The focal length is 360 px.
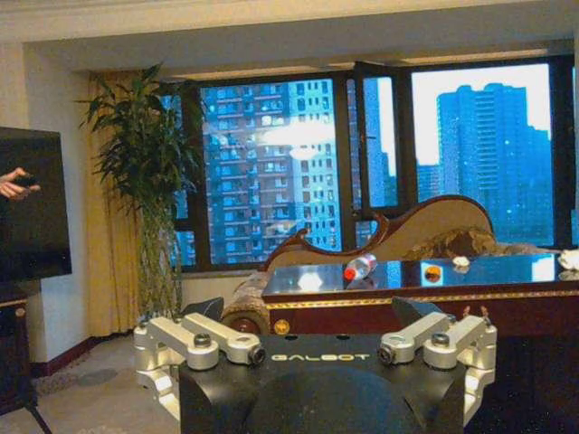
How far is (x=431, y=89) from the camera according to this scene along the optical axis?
258.2 cm

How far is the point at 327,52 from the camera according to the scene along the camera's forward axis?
241.5 cm

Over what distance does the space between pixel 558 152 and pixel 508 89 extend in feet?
1.950

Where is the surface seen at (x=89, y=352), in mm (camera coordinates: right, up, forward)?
(-1325, -860, 2335)

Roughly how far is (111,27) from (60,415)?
197.4 cm

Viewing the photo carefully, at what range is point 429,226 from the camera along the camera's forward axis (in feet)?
6.564

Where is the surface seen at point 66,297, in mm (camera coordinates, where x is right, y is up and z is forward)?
(-1368, -462, 2169)

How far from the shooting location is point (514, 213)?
2675mm

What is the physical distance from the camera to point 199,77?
2.518 m

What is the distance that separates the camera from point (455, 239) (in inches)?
76.52

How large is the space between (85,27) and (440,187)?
242.3 centimetres

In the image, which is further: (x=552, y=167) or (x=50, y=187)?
(x=552, y=167)

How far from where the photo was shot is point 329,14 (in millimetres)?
1917

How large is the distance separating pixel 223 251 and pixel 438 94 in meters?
1.926

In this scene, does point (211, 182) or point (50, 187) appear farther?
point (211, 182)

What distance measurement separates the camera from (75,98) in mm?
2266

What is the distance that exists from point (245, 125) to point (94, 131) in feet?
3.178

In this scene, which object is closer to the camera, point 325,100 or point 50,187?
point 50,187

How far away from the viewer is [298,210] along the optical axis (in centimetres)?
260.8

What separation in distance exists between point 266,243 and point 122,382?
1234 mm

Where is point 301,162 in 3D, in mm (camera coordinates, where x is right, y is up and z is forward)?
(75, 425, 2586)
